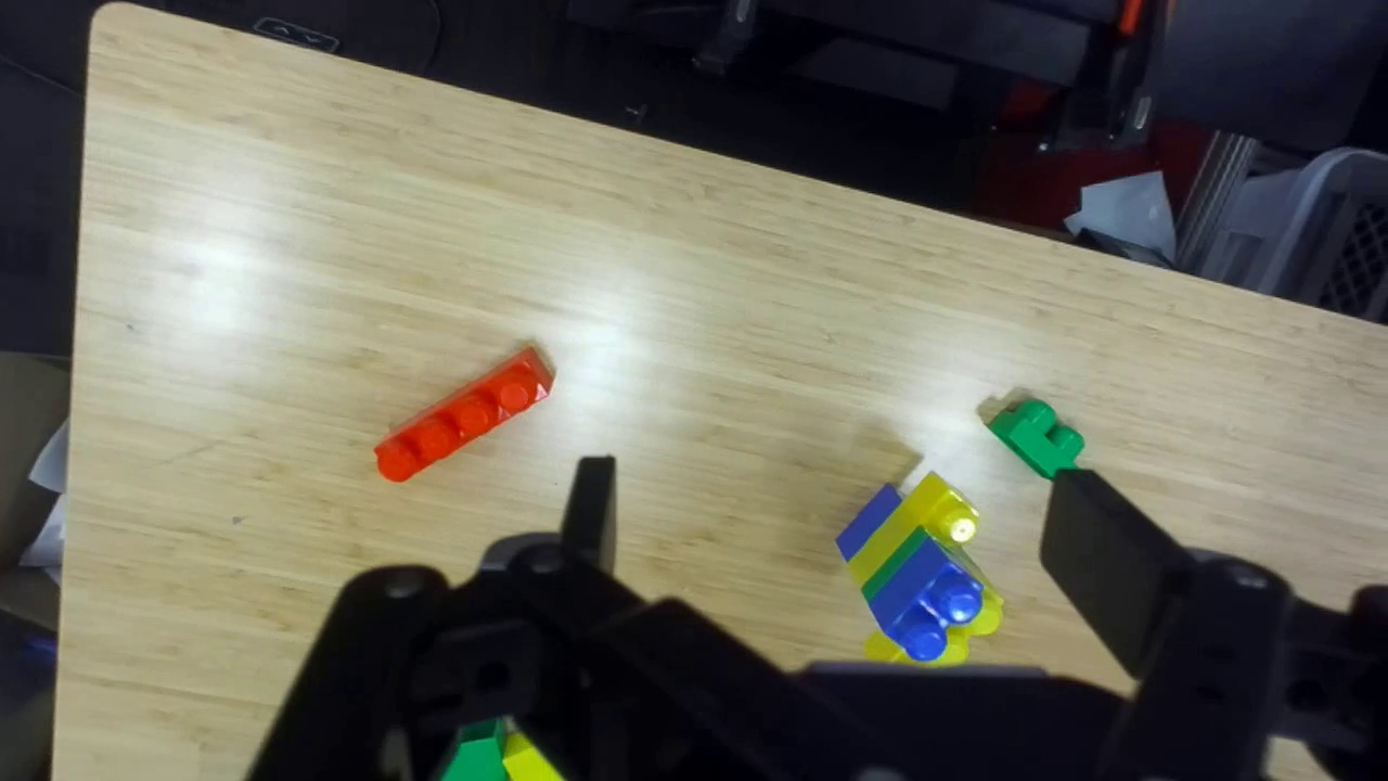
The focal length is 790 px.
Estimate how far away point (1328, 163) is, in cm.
119.3
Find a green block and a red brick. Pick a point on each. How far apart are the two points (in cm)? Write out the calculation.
Green block: at (1027, 436), depth ≈ 59.5 cm
Red brick: at (463, 415), depth ≈ 54.7 cm
Gap across the image ≈ 40.9 cm
Depth gap = 59.5 − 54.7 = 4.8 cm
Straight-line distance = √(gap across the image² + depth gap²) = √(40.9² + 4.8²) = 41.2 cm
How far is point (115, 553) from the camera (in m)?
0.62
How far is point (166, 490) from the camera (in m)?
0.61
